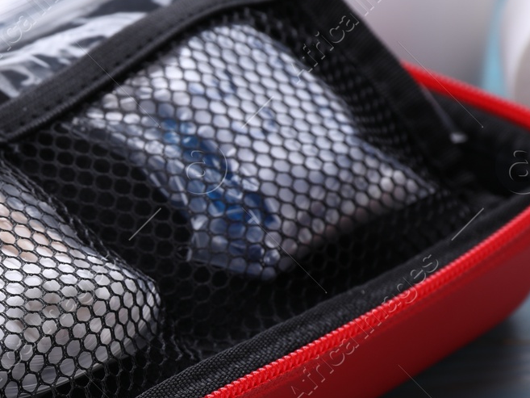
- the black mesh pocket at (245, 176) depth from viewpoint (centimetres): 35
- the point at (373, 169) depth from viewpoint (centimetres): 37
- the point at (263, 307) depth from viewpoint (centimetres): 36
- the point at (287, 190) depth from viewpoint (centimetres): 35
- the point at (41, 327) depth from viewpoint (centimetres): 32
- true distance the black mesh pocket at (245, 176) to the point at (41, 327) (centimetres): 6
